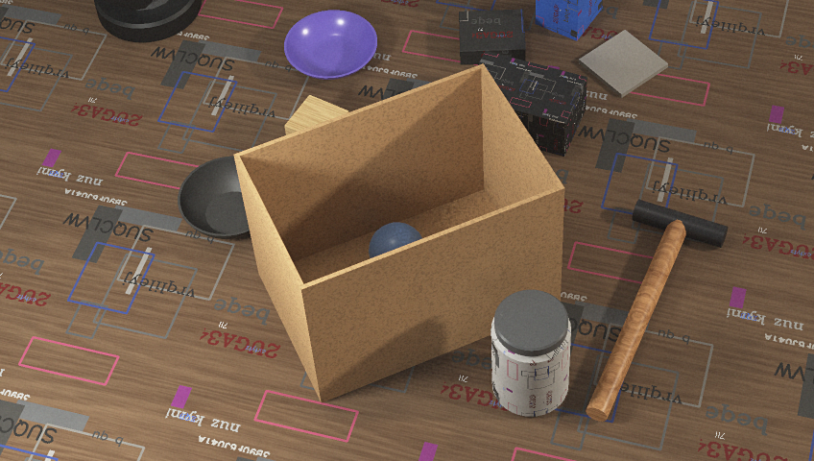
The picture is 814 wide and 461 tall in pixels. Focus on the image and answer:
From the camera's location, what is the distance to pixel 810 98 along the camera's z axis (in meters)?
2.082

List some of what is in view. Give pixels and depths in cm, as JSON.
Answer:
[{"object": "bowl", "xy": [330, 44], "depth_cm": 217.7}, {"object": "box", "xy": [491, 35], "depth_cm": 214.1}]

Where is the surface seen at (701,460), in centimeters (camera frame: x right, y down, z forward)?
(31.8, 24.8, 177.6)

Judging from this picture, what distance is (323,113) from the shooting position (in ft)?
6.665

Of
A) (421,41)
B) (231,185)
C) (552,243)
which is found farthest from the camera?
(421,41)

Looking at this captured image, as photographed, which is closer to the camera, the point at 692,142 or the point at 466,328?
the point at 466,328

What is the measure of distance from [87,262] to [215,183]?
0.183 metres

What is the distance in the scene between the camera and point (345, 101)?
6.955 feet

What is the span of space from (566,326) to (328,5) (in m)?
0.698

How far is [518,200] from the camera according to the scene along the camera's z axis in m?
1.891

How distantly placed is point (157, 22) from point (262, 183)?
0.442m

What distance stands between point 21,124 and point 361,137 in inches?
20.77

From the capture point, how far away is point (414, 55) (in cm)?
216.3

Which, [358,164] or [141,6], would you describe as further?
[141,6]

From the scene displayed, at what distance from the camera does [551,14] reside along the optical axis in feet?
7.064

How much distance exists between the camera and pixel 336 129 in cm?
181.7

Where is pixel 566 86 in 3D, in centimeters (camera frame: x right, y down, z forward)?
(19.7, -17.7, 203.0)

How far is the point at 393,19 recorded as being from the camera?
2.205 m
